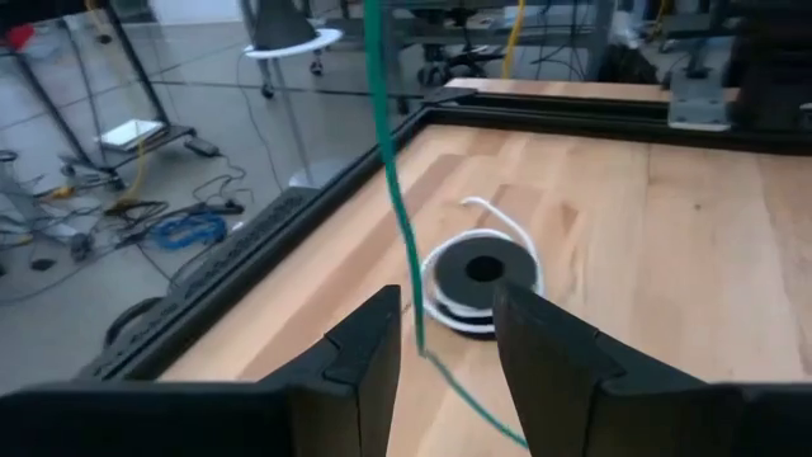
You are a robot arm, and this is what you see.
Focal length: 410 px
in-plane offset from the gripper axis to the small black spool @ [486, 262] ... 1.7 inches to the right / 2.4 inches down
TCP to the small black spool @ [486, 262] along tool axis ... 6.4 inches
